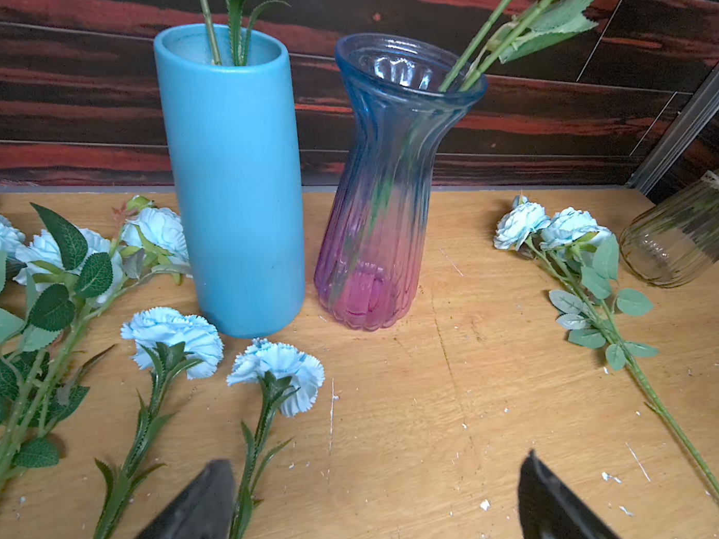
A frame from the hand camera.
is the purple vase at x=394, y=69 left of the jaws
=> nope
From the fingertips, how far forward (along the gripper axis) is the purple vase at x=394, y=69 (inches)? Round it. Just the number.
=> 9
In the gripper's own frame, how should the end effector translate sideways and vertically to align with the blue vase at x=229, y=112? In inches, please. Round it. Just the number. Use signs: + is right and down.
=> [-3, -3]
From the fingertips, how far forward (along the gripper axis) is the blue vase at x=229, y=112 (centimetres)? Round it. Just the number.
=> 14
